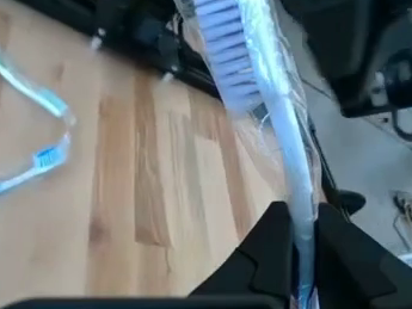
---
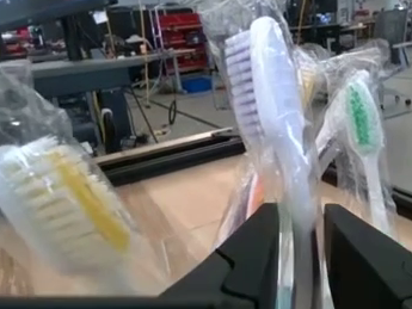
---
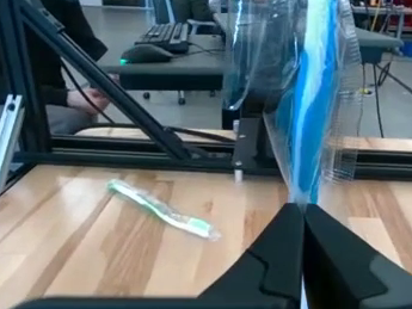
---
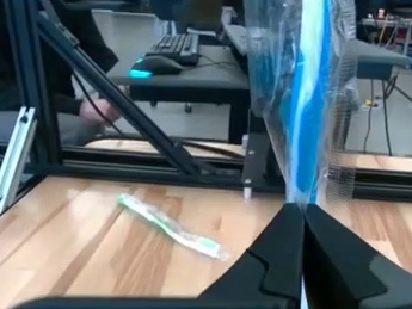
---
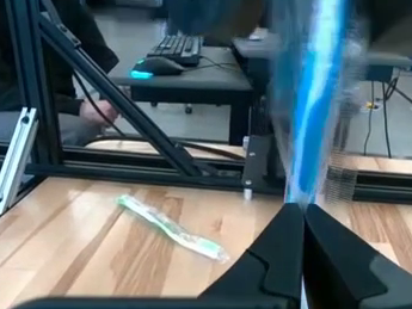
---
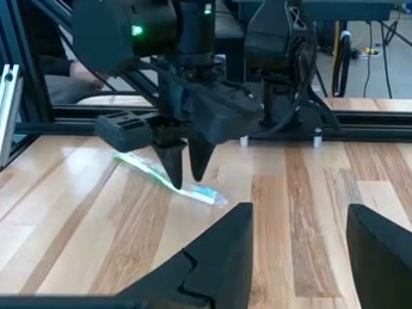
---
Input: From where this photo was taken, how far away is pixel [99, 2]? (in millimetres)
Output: around 296 mm
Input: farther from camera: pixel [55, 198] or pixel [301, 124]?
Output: pixel [301, 124]
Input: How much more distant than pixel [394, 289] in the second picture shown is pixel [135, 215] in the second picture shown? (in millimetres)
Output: around 409 mm
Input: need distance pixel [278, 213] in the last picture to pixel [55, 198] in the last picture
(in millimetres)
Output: around 257 mm
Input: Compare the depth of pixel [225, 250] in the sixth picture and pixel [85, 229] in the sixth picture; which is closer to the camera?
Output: pixel [225, 250] in the sixth picture
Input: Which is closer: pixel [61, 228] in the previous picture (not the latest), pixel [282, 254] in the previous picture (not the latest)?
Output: pixel [282, 254] in the previous picture (not the latest)
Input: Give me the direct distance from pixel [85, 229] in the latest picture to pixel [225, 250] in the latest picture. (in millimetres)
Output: around 375 mm
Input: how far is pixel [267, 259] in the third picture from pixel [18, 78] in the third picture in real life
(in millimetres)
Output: around 583 mm
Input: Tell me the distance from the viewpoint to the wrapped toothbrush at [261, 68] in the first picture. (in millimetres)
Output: around 91 mm
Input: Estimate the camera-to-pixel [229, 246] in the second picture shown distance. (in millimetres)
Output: around 77 mm
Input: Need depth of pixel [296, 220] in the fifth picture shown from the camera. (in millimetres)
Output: around 90 mm
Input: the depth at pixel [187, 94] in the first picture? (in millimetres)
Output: around 592 mm
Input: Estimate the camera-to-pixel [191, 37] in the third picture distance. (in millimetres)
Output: around 1315 mm
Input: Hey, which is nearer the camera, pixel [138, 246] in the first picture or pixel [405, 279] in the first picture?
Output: pixel [405, 279] in the first picture
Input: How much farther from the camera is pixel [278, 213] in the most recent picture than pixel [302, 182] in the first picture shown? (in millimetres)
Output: 333 mm
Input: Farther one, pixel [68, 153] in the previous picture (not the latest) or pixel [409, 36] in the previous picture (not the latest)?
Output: pixel [68, 153] in the previous picture (not the latest)
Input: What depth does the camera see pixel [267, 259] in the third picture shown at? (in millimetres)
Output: around 70 mm
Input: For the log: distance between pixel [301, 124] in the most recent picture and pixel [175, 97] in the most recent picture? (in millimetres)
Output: around 246 mm
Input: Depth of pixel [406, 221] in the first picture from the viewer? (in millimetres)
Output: around 3175 mm
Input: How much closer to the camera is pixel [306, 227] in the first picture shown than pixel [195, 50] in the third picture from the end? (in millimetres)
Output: 1066 mm
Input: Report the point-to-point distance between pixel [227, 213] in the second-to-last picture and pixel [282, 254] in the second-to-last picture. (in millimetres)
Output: around 468 mm
